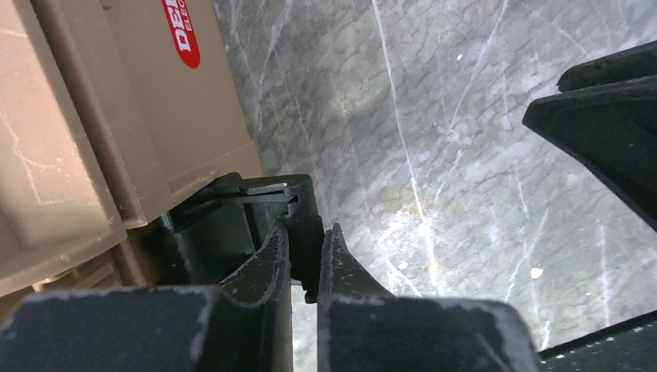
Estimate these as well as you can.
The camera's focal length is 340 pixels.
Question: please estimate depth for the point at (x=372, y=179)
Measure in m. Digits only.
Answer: 0.273

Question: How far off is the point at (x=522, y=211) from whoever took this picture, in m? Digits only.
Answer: 0.257

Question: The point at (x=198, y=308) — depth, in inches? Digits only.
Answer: 1.3

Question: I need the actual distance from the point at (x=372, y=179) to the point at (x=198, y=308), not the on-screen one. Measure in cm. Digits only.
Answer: 24.6

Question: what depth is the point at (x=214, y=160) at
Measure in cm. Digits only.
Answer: 20.6

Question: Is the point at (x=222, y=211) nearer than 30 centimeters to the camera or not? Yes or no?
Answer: yes

